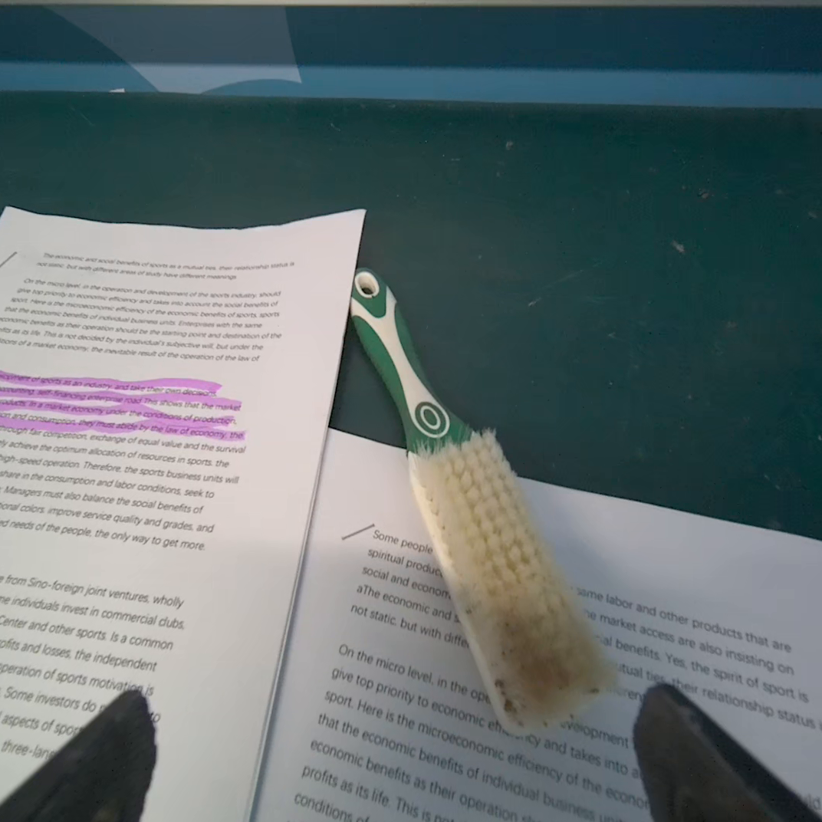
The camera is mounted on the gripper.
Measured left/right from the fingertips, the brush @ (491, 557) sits 3.1 centimetres to the right.
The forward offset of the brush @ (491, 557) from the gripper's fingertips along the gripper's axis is 6.3 centimetres.
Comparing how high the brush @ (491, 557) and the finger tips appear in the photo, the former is higher.
